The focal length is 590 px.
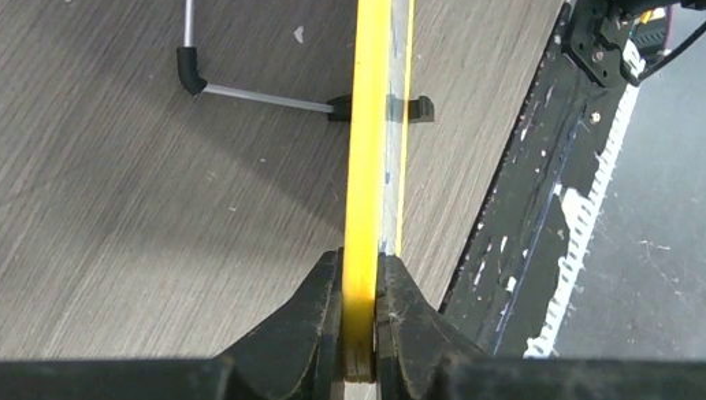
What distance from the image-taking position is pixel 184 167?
1.083 feet

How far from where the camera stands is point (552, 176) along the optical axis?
50.0 centimetres

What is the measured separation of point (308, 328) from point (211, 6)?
0.29 meters

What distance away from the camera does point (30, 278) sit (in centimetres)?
28.9

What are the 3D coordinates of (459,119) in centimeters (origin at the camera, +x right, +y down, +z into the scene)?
(8.0, -6.0, 44.3)

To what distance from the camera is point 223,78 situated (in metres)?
0.34

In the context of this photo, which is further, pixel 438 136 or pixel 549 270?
pixel 549 270

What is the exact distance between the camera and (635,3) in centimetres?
52.0

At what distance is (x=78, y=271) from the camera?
0.987ft

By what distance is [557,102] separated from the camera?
0.51m

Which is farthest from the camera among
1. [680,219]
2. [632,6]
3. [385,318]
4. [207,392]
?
[680,219]

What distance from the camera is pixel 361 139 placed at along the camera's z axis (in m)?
0.11

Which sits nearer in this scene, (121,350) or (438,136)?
(121,350)

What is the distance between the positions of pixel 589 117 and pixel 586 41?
0.219 feet

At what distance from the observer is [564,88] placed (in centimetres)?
51.1

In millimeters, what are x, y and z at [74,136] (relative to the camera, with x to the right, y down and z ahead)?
(-140, -32, 300)

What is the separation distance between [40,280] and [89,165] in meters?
0.06

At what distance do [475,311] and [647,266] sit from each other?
0.24m

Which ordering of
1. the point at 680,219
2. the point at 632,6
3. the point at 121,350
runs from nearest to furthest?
the point at 121,350 < the point at 632,6 < the point at 680,219

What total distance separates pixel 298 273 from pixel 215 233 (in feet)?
0.20

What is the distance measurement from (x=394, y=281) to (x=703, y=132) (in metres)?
0.66

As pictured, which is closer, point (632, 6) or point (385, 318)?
point (385, 318)

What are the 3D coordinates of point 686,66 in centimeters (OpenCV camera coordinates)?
(36.0, -14.4, 62.5)
